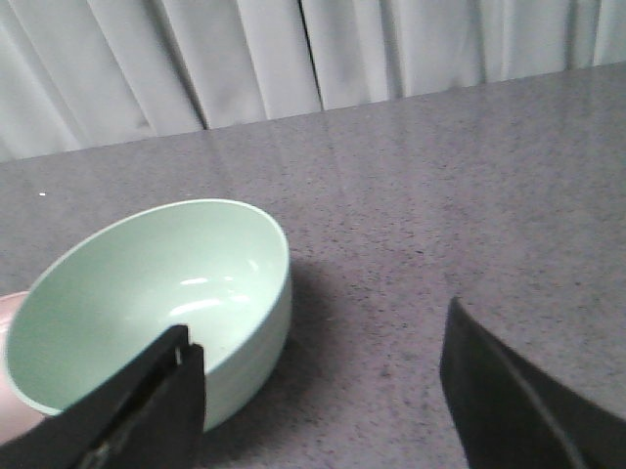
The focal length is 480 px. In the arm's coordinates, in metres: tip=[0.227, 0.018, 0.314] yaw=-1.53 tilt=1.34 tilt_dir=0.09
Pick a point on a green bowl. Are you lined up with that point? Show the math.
Green bowl: at (201, 264)
Where the gripper would land if it went straight down: below the image
Gap right in the image ≈ -0.139 m
Gap up in the image ≈ 0.255 m
Image right, in the arm's axes = (cos(yaw), sin(yaw)) = (cos(-1.53), sin(-1.53)) = (0.041, -0.999)
Image up, in the arm's axes = (-sin(yaw), cos(yaw)) = (0.999, 0.041)
Move = gap right × image right + gap up × image up = -0.139 × (0.041, -0.999) + 0.255 × (0.999, 0.041) = (0.249, 0.149) m
New position = tip + move = (0.227, 0.018) + (0.249, 0.149) = (0.476, 0.167) m
Length of the move = √(0.249² + 0.149²) = 0.290 m
Lined up (within 0.02 m)? 0.290 ≥ 0.02, so no
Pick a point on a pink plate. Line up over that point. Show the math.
Pink plate: at (18, 417)
Where the gripper would land if it went straight down: below the image
Gap right in the image ≈ -0.289 m
Gap up in the image ≈ 0.155 m
Image right, in the arm's axes = (cos(yaw), sin(yaw)) = (cos(-1.53), sin(-1.53)) = (0.041, -0.999)
Image up, in the arm's axes = (-sin(yaw), cos(yaw)) = (0.999, 0.041)
Move = gap right × image right + gap up × image up = -0.289 × (0.041, -0.999) + 0.155 × (0.999, 0.041) = (0.143, 0.295) m
New position = tip + move = (0.227, 0.018) + (0.143, 0.295) = (0.370, 0.313) m
Length of the move = √(0.143² + 0.295²) = 0.328 m
Lined up already (within 0.02 m)? 0.328 ≥ 0.02, so no
